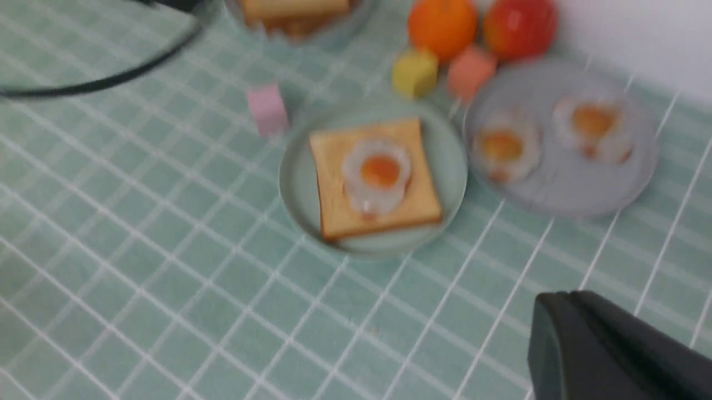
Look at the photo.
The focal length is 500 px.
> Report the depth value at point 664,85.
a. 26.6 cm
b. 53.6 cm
b. 53.6 cm
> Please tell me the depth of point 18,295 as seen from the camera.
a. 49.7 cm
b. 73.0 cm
a. 49.7 cm
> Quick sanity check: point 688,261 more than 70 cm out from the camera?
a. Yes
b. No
b. No
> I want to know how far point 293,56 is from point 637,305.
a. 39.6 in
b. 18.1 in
b. 18.1 in
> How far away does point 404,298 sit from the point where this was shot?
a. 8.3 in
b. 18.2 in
b. 18.2 in
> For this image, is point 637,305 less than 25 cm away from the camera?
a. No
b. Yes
a. No
